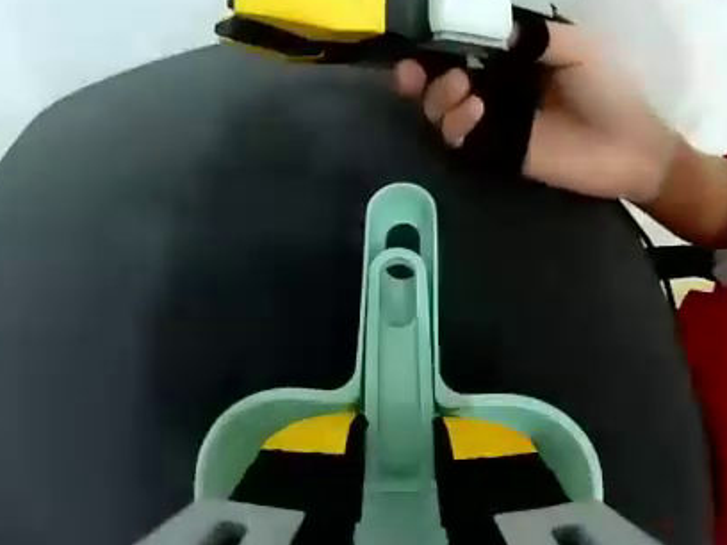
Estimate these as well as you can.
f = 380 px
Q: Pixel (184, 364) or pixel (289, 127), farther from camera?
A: pixel (289, 127)
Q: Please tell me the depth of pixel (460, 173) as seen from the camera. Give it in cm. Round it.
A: 21
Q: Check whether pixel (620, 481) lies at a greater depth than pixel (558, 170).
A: no
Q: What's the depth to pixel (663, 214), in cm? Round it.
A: 19
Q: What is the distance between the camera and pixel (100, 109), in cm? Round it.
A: 32
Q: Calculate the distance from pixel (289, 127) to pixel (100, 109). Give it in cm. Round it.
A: 27
